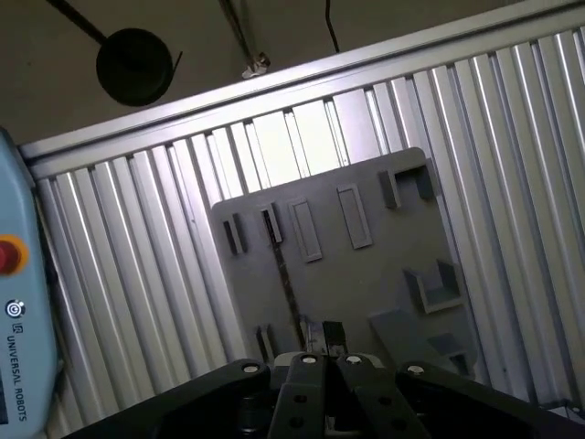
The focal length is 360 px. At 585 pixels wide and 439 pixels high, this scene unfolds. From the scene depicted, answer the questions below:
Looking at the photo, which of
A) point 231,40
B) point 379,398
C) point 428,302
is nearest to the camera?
point 379,398

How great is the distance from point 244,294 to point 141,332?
11.2 centimetres

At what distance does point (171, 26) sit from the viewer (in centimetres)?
115.0

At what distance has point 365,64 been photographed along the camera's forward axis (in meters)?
0.34

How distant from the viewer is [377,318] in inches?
13.19

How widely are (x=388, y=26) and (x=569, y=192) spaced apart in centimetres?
96.3

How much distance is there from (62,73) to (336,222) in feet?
4.14

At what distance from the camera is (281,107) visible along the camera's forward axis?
34.1cm

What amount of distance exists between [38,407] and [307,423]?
0.37 m

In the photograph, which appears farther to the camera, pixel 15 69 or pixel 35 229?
pixel 15 69

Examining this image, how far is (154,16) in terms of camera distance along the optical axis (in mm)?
1150

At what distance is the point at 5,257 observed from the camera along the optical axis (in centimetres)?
30.5

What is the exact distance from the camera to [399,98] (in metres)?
0.34

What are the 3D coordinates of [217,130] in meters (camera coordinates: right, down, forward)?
(-0.072, -0.089, 0.344)

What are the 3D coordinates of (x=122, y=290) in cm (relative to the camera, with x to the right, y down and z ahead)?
(-16.7, 6.6, 35.2)

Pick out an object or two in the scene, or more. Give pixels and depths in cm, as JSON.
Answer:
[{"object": "flat grey plastic fixture plate", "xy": [384, 265], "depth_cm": 33.9}, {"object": "ribbed aluminium table", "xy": [137, 274], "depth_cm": 35.2}]

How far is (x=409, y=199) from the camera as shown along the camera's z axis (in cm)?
33.6

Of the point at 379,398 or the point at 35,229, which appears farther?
the point at 35,229
